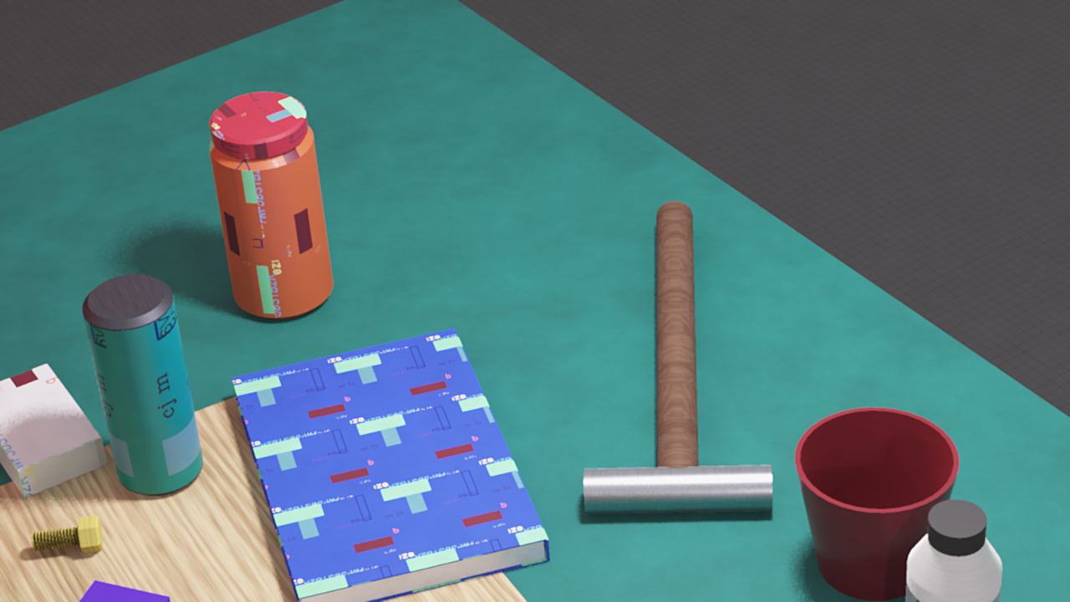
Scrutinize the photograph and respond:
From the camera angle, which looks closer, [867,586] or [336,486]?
[867,586]

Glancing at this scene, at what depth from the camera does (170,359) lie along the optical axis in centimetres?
141.1

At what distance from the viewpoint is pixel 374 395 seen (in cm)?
150.2

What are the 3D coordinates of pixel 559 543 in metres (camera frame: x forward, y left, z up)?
(1.408, -0.014, -0.142)

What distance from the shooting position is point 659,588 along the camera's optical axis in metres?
1.372

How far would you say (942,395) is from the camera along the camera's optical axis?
4.907 ft

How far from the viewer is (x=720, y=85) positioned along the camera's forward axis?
3.445 m

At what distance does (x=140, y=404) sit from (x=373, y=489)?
14.6 centimetres

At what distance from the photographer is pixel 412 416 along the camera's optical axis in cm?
148.2

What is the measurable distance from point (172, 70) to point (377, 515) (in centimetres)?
58.8

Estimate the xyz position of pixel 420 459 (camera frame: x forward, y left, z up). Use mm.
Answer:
(1449, 69, -95)

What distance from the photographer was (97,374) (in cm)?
141.9

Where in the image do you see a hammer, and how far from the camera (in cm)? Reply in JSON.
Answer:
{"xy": [677, 407], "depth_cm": 146.2}

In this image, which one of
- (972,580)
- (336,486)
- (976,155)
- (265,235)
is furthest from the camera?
(976,155)

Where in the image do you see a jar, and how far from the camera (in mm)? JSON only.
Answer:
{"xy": [270, 205], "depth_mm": 1541}

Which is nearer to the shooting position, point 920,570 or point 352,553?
point 920,570

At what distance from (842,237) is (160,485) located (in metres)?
1.794

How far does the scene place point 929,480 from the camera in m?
1.363

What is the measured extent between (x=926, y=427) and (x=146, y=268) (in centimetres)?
58.4
